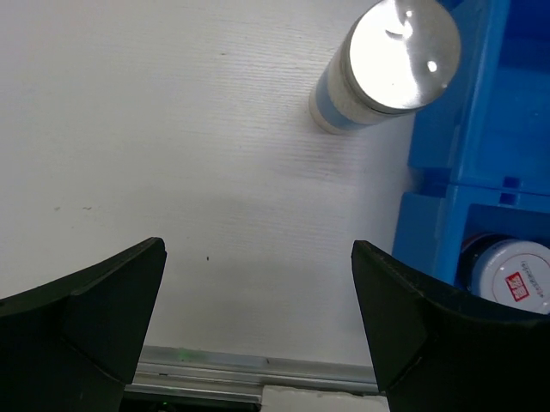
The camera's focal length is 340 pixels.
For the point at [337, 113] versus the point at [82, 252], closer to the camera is the point at [337, 113].
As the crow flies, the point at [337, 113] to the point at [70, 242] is 0.282 meters.
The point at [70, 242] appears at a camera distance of 0.333 meters.
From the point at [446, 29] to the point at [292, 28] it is 0.173 meters.
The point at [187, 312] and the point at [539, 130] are 0.385 meters apart.
